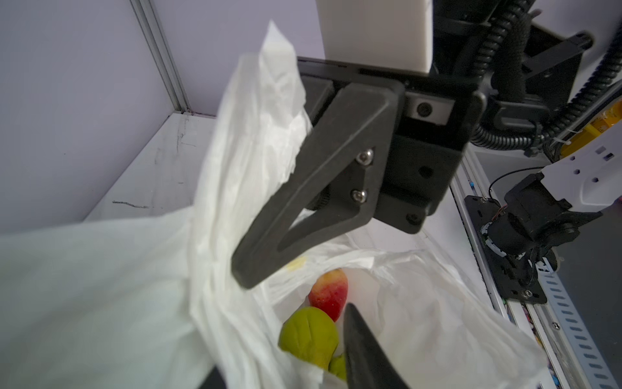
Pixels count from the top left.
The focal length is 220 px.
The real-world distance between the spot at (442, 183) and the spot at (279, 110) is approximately 0.078m.
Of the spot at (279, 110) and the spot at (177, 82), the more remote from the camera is the spot at (177, 82).
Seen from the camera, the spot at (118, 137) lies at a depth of 0.455m.
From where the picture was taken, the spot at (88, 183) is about 0.405m away.
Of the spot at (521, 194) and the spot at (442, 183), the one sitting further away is the spot at (521, 194).
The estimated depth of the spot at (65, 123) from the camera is 0.358m.
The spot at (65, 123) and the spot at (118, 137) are 0.097m apart.
